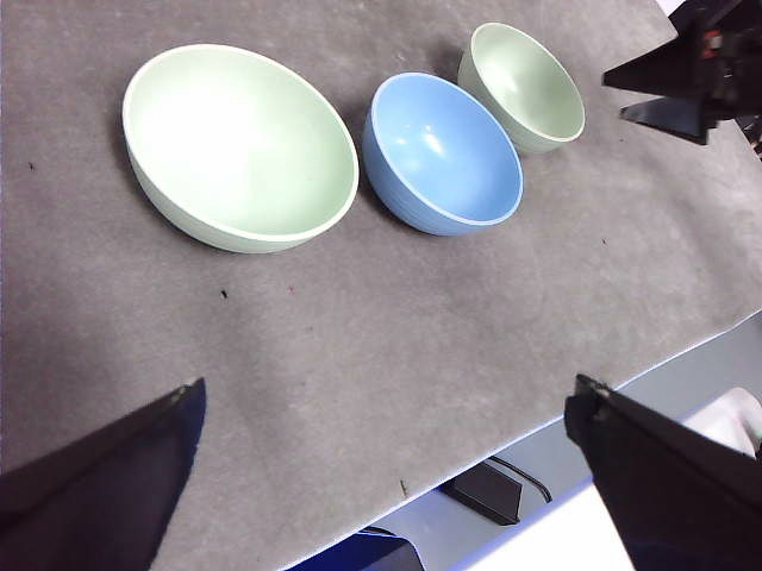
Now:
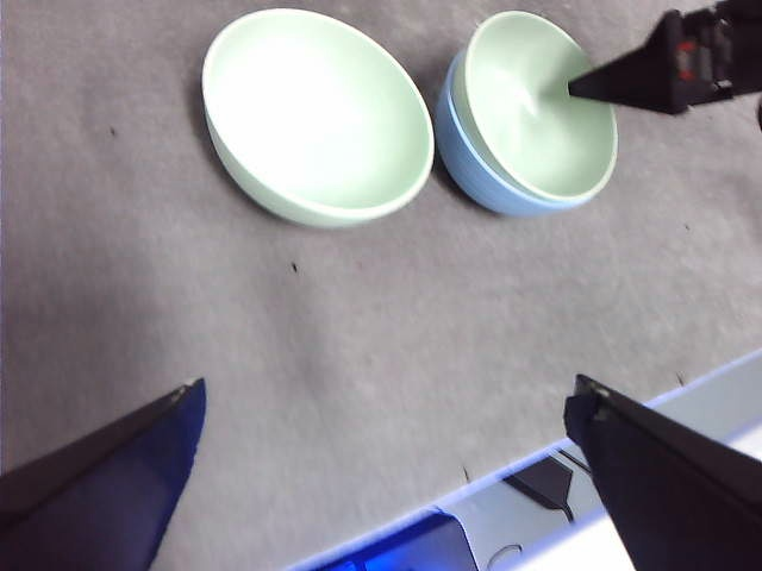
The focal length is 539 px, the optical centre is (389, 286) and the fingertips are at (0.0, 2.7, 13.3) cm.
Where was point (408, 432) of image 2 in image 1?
[344, 450]
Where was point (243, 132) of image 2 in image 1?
[168, 163]
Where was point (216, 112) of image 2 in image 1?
[138, 144]
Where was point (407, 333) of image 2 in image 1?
[341, 353]
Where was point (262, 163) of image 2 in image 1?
[188, 193]
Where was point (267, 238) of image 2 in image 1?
[194, 266]
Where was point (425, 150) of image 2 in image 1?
[350, 176]
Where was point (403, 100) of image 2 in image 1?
[326, 129]
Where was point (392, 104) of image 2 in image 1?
[315, 132]
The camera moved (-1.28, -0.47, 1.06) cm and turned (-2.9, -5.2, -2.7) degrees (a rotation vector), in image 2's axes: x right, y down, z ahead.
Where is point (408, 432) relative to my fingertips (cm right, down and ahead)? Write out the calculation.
Same point in image 1: (344, 450)
Lens distortion: small
Corrected for the turn = (344, 450) rotated by (2.9, 5.2, 2.7) degrees = (386, 419)
Parallax in x = 386 − 408 = -22 px
Pixels from centre = 386 − 389 = -3 px
Depth = (focal length × move right − pixels from centre × move ahead) / parallax = (539 × (-1.28) − (-3) × 1.06) / (-22) = (-689.92 − (-3.18)) / (-22) = -686.74 / (-22) = 31.2 cm
Right of the camera = (x − centre x) × depth / focal length = (408 − 389) × 31.2 / 539 = 1.1 cm
Down from the camera = (y − centre y) × depth / focal length = (432 − 286) × 31.2 / 539 = 8.5 cm
From the fingertips = (right, down, depth) − fingertips = (1.1, 8.5, 31.2) − (0.0, 2.7, 13.3) = (1.1, 5.8, 17.9) cm
Would closing now pinch that exact spot? no
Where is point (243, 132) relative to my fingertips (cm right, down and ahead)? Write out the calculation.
Same point in image 1: (168, 163)
Lens distortion: small
Corrected for the turn = (168, 163) rotated by (2.9, 5.2, 2.7) degrees = (227, 129)
Parallax in x = 227 − 243 = -16 px
Pixels from centre = 227 − 389 = -162 px
Depth = (focal length × move right − pixels from centre × move ahead) / parallax = (539 × (-1.28) − (-162) × 1.06) / (-16) = (-689.92 − (-171.72)) / (-16) = -518.2 / (-16) = 32.4 cm
Right of the camera = (x − centre x) × depth / focal length = (243 − 389) × 32.4 / 539 = -8.8 cm
Down from the camera = (y − centre y) × depth / focal length = (132 − 286) × 32.4 / 539 = -9.3 cm
From the fingertips = (right, down, depth) − fingertips = (-8.8, -9.3, 32.4) − (0.0, 2.7, 13.3) = (-8.8, -12.0, 19.1) cm
Would closing now pinch that exact spot? no
